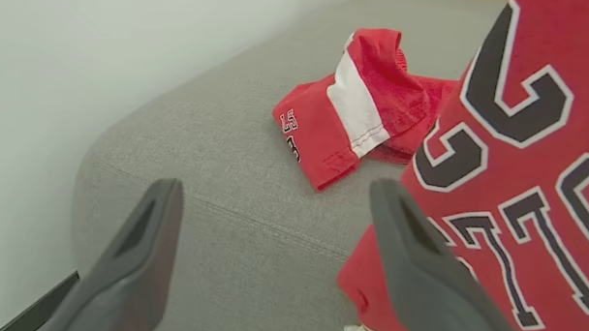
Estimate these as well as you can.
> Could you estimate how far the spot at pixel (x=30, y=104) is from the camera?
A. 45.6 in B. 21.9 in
B
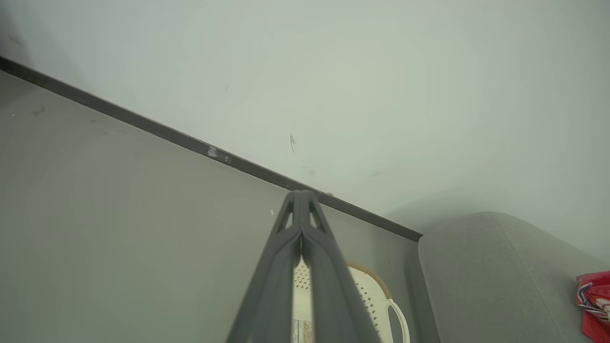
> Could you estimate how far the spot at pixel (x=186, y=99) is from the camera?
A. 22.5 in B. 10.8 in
A
